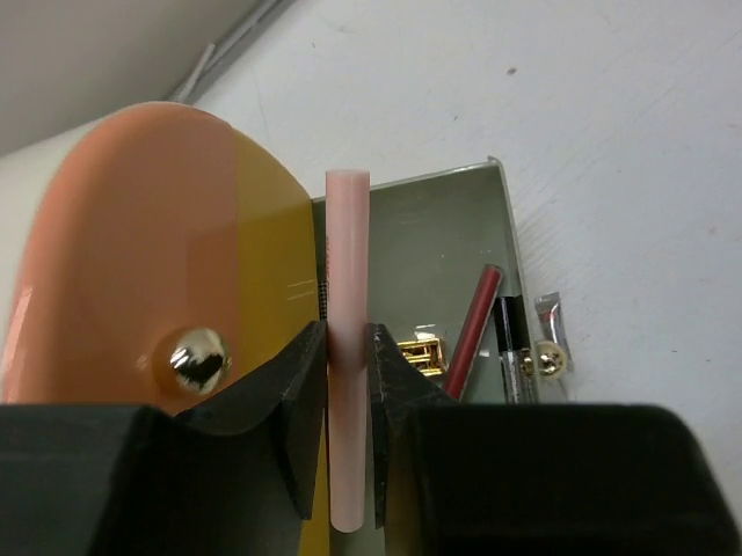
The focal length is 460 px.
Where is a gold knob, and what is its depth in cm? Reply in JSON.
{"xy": [195, 357], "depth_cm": 13.8}
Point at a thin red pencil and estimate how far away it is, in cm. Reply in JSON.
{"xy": [470, 330], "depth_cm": 28.0}
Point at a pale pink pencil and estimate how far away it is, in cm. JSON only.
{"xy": [347, 232], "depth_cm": 13.9}
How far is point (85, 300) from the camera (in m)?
0.12
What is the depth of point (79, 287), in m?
0.12
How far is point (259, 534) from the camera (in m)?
0.07
